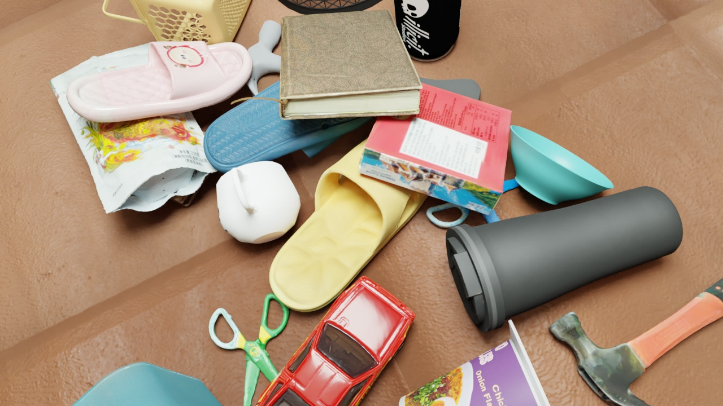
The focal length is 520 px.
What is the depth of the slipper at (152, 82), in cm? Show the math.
Edges: (66, 92), (252, 65)
Real size across the line of sight ≈ 22.6 cm
Size in the image = √((252 − 66)² + (92 − 65)²) = 188 px
Distance from the camera = focal length × real size ÷ size in the image = 520 × 22.6 ÷ 188 = 62.5 cm
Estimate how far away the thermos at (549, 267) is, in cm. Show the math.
Edges: (455, 284), (678, 210)
Real size across the line of sight ≈ 23.3 cm
Size in the image = √((678 − 455)² + (284 − 210)²) = 235 px
Distance from the camera = focal length × real size ÷ size in the image = 520 × 23.3 ÷ 235 = 51.6 cm
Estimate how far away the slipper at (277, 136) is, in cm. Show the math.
Edges: (203, 147), (369, 117)
Real size across the line of sight ≈ 19.9 cm
Size in the image = √((369 − 203)² + (147 − 117)²) = 169 px
Distance from the camera = focal length × real size ÷ size in the image = 520 × 19.9 ÷ 169 = 61.2 cm
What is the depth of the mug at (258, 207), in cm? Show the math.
Edges: (216, 201), (300, 201)
Real size across the line of sight ≈ 9.0 cm
Size in the image = 300 − 216 = 84 px
Distance from the camera = focal length × real size ÷ size in the image = 520 × 9.0 ÷ 84 = 55.7 cm
